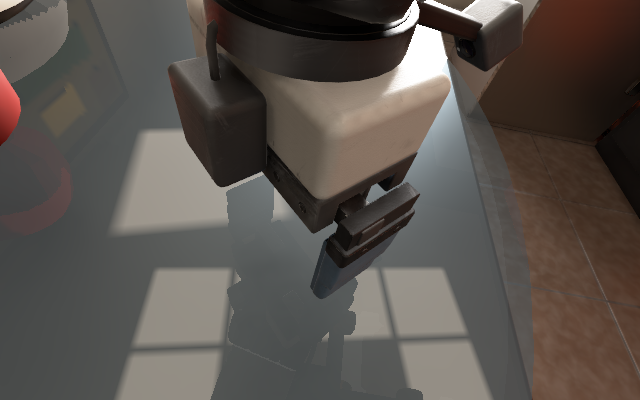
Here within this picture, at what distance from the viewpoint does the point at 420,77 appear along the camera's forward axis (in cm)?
9.8

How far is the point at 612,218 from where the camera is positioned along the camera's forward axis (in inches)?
52.12

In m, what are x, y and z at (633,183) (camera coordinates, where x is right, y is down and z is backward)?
(1.409, -0.074, -1.391)

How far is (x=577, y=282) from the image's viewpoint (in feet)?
3.615

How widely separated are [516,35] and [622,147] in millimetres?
1884

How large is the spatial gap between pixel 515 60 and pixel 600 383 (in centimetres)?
124.6

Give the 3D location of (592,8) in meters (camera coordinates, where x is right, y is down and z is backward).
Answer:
(1.045, -0.734, -1.187)

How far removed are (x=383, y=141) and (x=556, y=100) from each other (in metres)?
1.843

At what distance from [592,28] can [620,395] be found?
1315mm

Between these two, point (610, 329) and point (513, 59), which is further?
point (513, 59)

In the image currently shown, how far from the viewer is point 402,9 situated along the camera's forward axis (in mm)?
73

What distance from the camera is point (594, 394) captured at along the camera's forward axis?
34.65 inches

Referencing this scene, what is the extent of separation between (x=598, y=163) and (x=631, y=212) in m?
0.302

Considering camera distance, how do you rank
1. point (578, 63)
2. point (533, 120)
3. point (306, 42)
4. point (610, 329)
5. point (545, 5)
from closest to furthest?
point (306, 42) → point (610, 329) → point (545, 5) → point (578, 63) → point (533, 120)

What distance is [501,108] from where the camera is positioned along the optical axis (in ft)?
5.116

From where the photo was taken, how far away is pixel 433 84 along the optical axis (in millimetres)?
98

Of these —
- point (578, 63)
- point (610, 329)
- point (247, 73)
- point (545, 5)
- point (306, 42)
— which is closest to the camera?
point (306, 42)

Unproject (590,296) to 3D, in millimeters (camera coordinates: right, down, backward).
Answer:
(939, 335, -1074)

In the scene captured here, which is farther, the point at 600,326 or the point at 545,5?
the point at 545,5

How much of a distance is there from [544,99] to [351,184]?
71.55 inches

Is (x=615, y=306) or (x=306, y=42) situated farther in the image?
(x=615, y=306)

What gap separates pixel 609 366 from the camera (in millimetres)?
935

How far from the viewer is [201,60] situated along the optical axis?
106 millimetres
